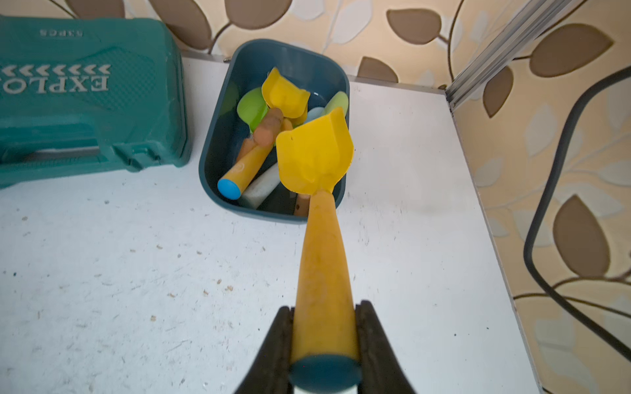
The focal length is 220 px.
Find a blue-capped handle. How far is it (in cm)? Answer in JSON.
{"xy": [244, 167], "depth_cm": 25.8}
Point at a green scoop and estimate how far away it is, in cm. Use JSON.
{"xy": [250, 108], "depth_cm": 31.9}
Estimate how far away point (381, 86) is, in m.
0.46
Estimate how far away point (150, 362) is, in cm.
22.5
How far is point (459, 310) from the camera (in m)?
0.33
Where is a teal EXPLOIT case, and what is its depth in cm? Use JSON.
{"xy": [85, 102], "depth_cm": 24.0}
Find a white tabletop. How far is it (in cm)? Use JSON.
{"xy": [136, 290], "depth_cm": 24.2}
